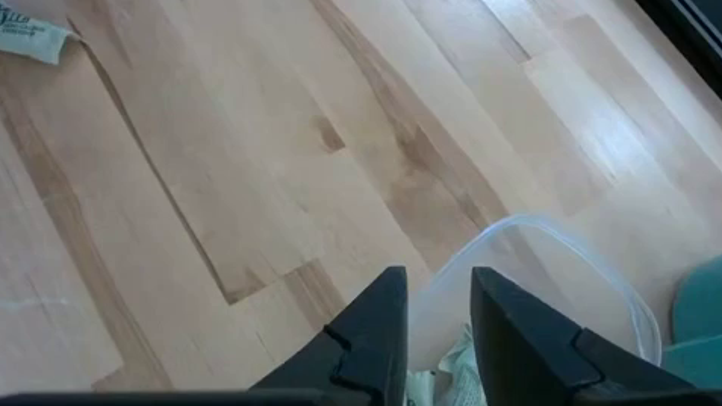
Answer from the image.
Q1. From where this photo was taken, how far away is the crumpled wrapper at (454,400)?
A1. 20.8 cm.

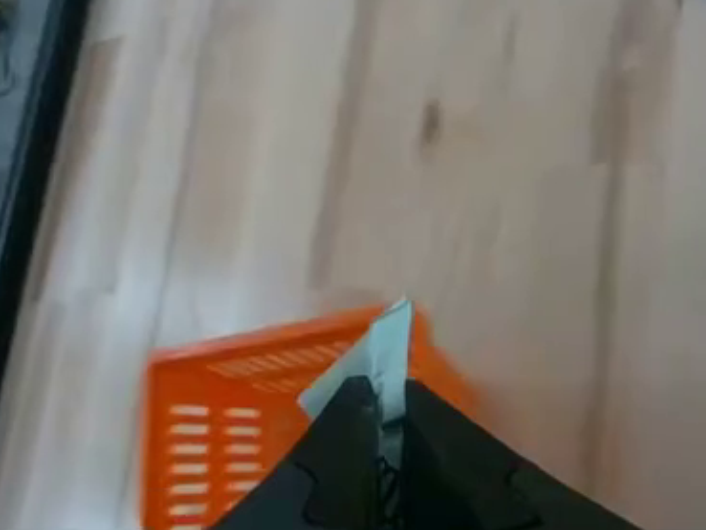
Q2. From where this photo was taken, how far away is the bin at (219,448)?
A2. 22.8 cm.

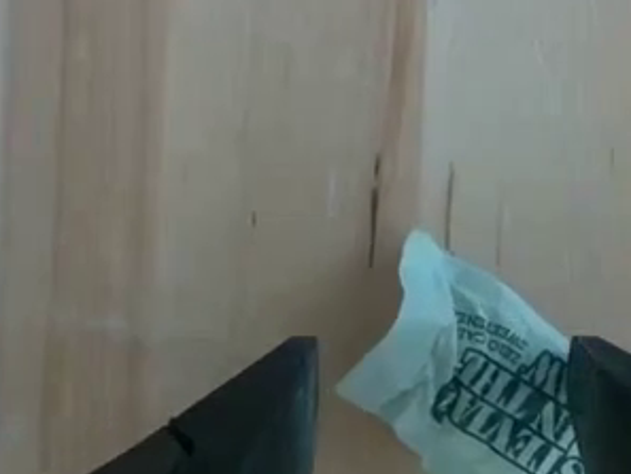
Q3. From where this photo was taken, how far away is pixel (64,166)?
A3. 12.1 cm.

